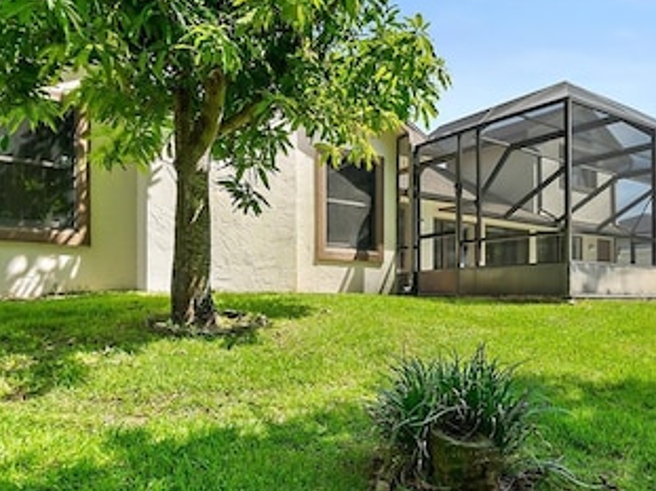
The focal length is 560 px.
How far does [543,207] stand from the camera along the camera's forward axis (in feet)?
38.2

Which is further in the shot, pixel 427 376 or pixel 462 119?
pixel 462 119

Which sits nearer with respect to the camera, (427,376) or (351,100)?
(427,376)

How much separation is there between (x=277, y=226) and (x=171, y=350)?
5.05 m

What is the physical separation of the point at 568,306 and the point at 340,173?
5032mm

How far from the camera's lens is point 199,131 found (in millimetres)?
6346

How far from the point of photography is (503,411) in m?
2.82

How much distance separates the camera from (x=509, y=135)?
1083 cm

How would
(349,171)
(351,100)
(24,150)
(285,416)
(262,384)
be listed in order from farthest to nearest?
(349,171) > (24,150) > (351,100) > (262,384) > (285,416)

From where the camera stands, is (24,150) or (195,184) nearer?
(195,184)

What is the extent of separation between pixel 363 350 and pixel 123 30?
3.24 meters

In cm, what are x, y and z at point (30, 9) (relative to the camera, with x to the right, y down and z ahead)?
(-180, -146, 434)

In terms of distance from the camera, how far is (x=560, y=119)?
31.1ft

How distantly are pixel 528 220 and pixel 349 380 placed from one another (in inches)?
357

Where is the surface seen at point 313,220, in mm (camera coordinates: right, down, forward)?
(-169, -410, 10667)

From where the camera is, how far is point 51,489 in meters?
2.80

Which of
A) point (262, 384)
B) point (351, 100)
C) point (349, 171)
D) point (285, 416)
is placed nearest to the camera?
point (285, 416)

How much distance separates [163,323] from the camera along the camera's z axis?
20.4ft

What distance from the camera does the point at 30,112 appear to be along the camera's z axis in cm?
585

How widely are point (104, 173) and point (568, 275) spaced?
734 cm

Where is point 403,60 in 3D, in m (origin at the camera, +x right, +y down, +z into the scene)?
(0.78, -1.76, 5.64)

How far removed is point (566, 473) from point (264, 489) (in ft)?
5.26

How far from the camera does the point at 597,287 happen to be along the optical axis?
29.3ft
